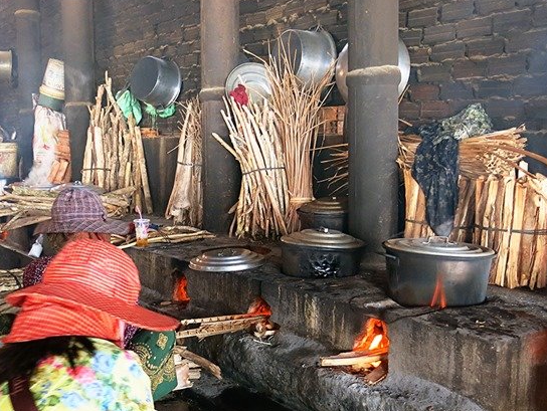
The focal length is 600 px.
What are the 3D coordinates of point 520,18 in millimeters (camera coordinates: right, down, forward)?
(1912, -1453, 4879)

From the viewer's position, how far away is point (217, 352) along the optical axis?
4.77m

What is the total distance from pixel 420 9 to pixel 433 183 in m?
1.94

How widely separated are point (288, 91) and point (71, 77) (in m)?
4.72

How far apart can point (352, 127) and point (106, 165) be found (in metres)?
4.98

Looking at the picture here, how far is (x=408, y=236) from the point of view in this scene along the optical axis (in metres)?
4.77

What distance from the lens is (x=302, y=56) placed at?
6095mm

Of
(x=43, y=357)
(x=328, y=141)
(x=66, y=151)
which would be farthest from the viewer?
(x=66, y=151)

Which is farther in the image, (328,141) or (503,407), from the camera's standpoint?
(328,141)

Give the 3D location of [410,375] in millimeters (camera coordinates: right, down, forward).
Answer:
(795, 990, 3545)

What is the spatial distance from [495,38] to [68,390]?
180 inches

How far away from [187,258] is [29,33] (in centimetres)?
763

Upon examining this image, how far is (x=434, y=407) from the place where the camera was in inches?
130

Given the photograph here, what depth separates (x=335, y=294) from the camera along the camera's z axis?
4.11 metres

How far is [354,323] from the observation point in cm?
389

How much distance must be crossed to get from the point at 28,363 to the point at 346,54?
4982mm

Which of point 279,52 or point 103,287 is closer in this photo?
point 103,287

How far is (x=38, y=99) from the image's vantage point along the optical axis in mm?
10142

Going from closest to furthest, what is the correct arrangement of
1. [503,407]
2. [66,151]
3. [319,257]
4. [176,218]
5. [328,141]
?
[503,407] → [319,257] → [328,141] → [176,218] → [66,151]

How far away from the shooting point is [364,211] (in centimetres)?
489

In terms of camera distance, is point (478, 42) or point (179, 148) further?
point (179, 148)

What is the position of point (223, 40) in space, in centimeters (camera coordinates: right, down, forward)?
(-54, -178, 652)

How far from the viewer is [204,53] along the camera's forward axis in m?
6.59
